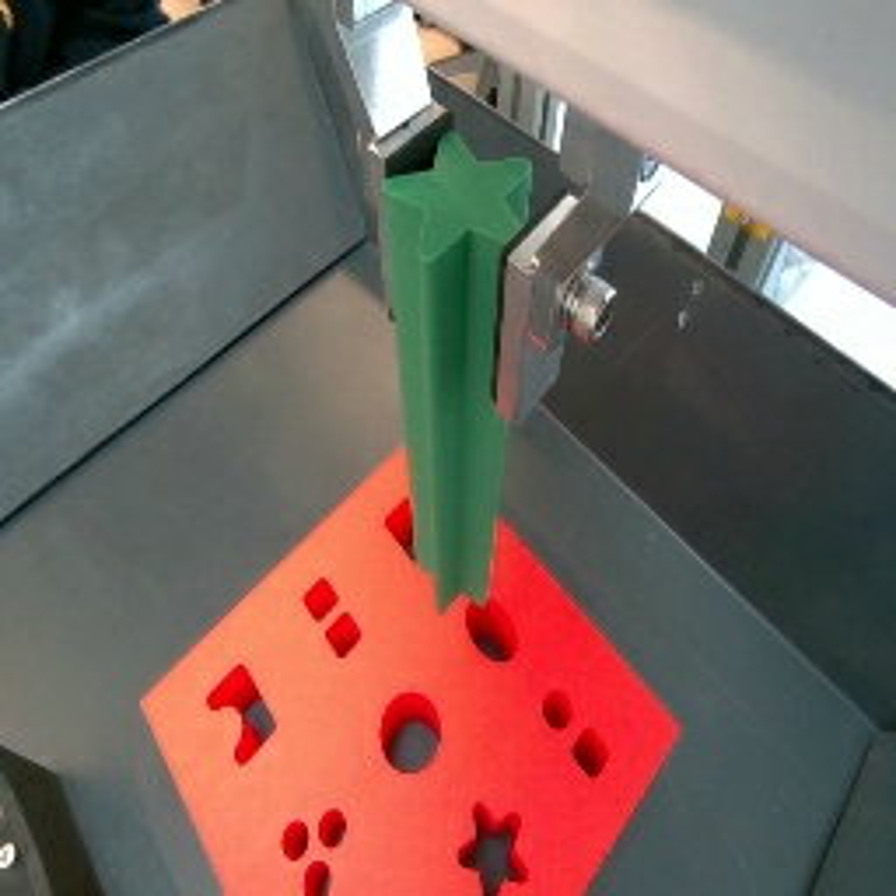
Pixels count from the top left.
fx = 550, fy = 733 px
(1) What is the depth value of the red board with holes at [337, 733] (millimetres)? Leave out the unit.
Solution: 321
